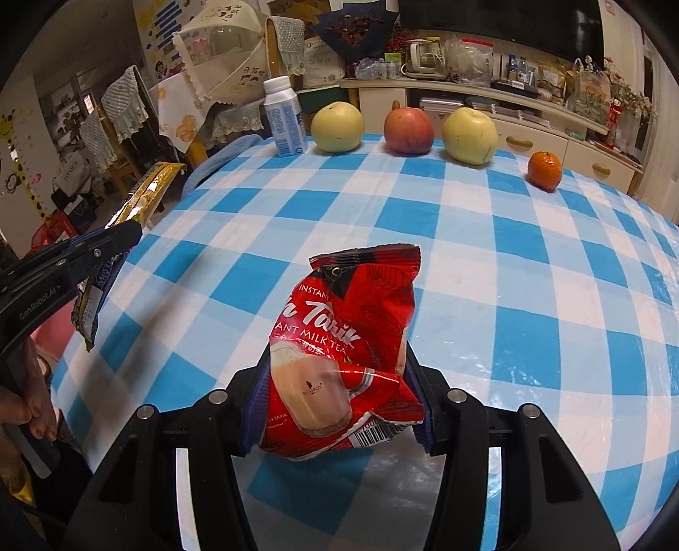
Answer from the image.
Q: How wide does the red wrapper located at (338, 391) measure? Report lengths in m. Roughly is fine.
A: 0.05 meters
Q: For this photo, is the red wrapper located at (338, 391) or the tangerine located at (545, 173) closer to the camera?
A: the red wrapper
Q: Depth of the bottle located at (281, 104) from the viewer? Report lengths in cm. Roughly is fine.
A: 32 centimeters
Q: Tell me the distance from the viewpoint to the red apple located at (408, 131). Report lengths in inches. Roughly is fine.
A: 12 inches
